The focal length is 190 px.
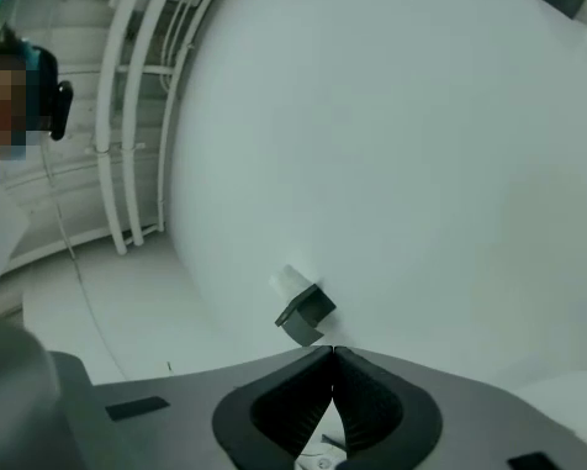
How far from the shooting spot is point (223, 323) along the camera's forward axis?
49.49 inches

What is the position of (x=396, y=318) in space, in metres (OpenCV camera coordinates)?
(0.256, 0.213, 0.395)

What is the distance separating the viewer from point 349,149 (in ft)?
1.35

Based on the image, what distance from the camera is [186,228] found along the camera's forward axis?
1333mm

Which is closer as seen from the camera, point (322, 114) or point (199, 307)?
point (322, 114)

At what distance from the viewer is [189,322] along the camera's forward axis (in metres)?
1.36

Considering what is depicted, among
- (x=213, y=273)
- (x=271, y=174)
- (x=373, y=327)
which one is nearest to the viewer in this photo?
(x=373, y=327)

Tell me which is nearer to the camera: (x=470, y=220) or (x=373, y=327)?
(x=470, y=220)

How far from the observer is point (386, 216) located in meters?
0.38

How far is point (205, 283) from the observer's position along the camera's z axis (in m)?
1.30

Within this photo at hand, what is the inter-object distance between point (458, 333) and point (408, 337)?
12.7cm

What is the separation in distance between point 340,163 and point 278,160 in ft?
0.74

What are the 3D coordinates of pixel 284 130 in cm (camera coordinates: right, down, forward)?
(-3.6, -31.5, 54.0)

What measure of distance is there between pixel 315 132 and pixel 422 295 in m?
0.49

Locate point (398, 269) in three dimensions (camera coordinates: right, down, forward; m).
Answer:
(0.239, 0.077, 0.375)

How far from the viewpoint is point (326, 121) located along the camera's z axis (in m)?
0.44

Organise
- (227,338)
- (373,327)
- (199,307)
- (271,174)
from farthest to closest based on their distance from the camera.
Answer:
(199,307) → (227,338) → (271,174) → (373,327)

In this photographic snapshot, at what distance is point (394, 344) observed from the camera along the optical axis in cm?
40.9

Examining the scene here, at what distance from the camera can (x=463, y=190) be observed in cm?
25.9

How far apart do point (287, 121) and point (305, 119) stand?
0.221 feet

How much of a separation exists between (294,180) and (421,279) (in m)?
0.43

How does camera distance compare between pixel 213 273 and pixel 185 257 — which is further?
pixel 185 257

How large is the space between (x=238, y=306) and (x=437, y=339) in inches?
37.50
